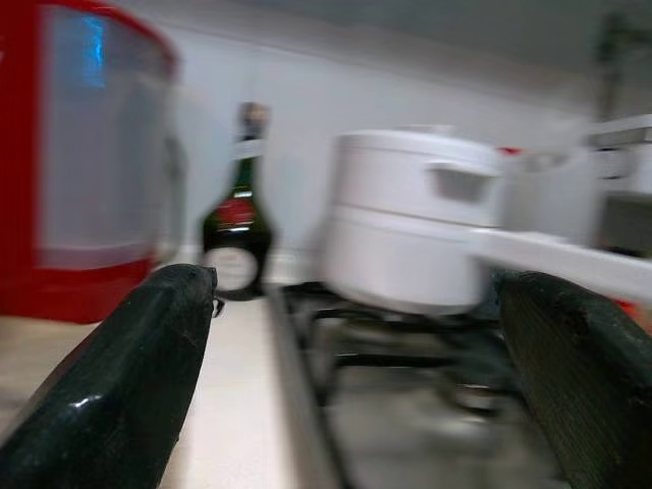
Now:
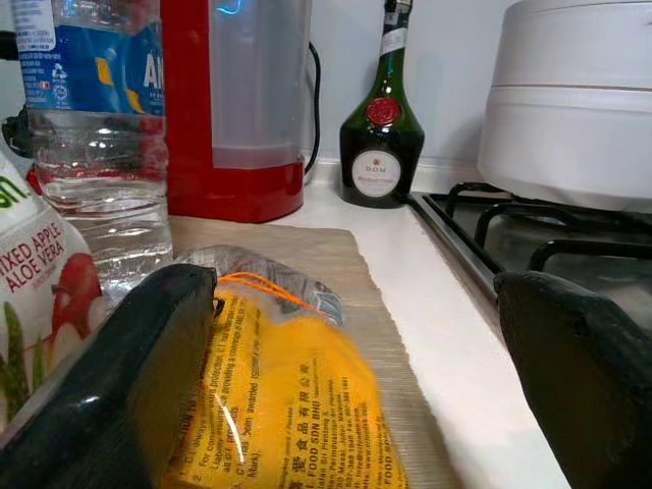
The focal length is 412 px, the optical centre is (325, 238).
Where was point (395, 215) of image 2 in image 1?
[244, 309]
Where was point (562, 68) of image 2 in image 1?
[375, 195]
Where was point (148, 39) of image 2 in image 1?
out of view
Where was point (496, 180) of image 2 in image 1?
[331, 284]
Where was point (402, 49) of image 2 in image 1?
[259, 156]
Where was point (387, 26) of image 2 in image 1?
[242, 137]
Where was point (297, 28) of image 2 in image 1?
[148, 137]
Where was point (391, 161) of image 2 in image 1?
[245, 257]
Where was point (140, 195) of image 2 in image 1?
out of view
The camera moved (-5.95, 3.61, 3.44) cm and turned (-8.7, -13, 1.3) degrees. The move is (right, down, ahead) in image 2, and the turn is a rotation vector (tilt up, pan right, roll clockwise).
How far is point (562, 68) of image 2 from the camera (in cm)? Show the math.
Same point in image 1: (375, 195)
Lens distortion: small
With the camera's turn undone = (375, 195) rotated by (8.7, 13, -1.3) degrees = (476, 123)
Parallax in x = 476 - 562 = -86 px
Pixels from centre = 476 - 325 = 151 px
Depth = (focal length * move right - pixels from centre * move ahead) / parallax = (412 * (-5.95) - 151 * 3.44) / (-86) = (-2451.4 - 519.44) / (-86) = -2970.84 / (-86) = 34.5 cm
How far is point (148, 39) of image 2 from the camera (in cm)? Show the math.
Same point in image 1: out of view, so can't triangulate
Estimated depth ~ 19.2 cm
